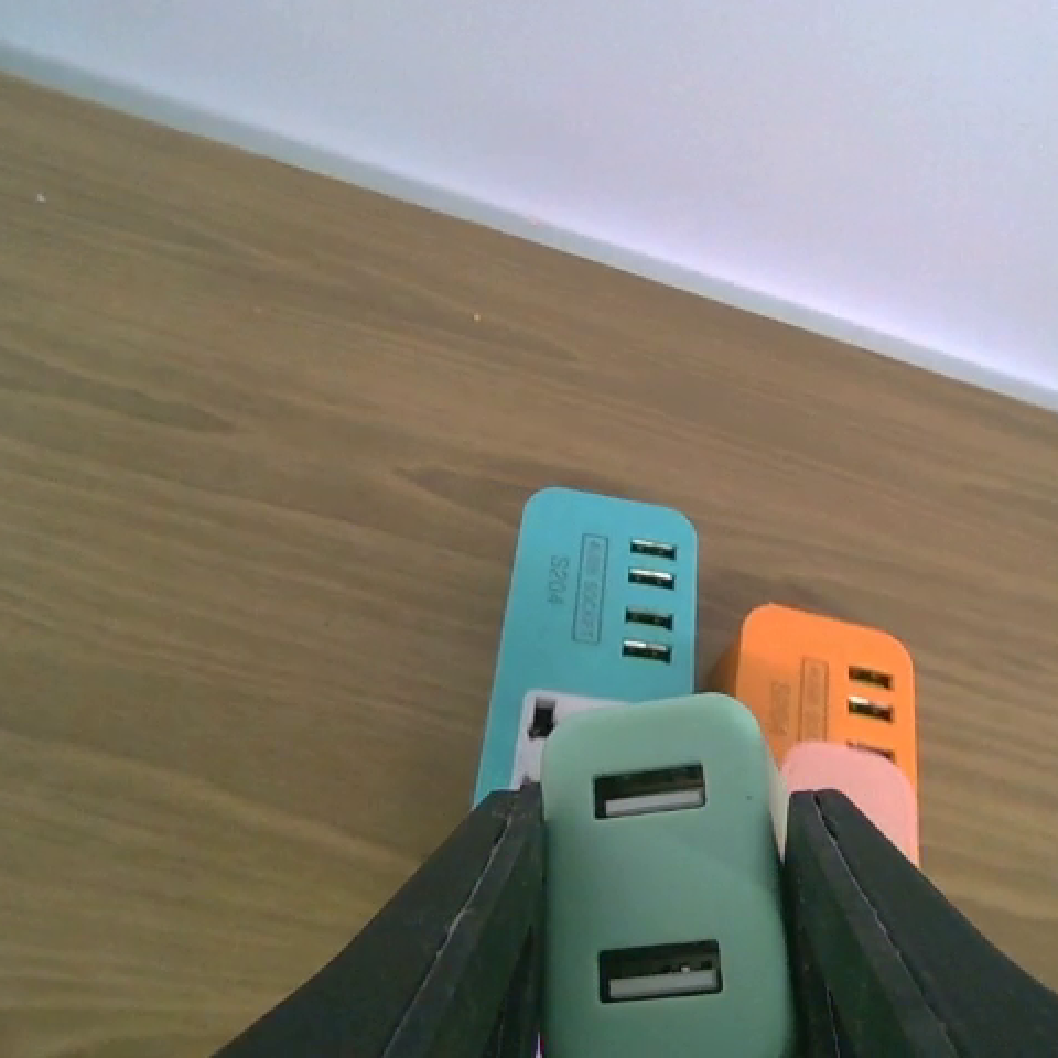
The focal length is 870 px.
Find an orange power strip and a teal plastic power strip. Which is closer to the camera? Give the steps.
Orange power strip: pixel (818, 677), depth: about 22.4 cm
Teal plastic power strip: pixel (666, 935), depth: about 8.6 cm
Compare the depths: 8.6 < 22.4
Closer to the camera: teal plastic power strip
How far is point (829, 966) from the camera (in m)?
0.076
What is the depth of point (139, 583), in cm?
22.7
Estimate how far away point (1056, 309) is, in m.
0.361
